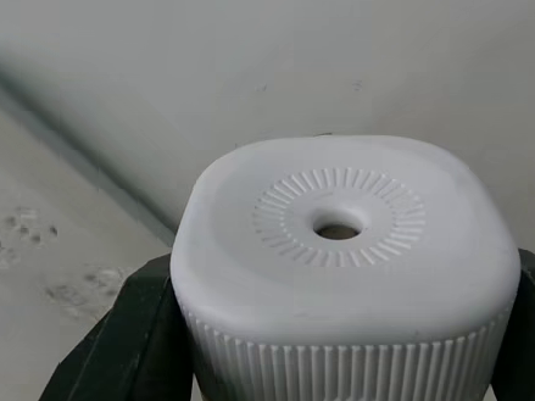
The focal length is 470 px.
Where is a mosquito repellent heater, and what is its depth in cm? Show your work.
Position in the image: (346, 266)
Edge pixels: (182, 307), (510, 307)
Size in the image = 510 - 182 = 328 px
Actual size: about 4.8 cm
Distance = focal length * actual size / size in the image = 470 * 4.8 / 328 = 6.9 cm
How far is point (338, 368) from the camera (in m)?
0.07
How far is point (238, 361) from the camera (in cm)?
6.8
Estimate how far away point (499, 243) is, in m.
0.07
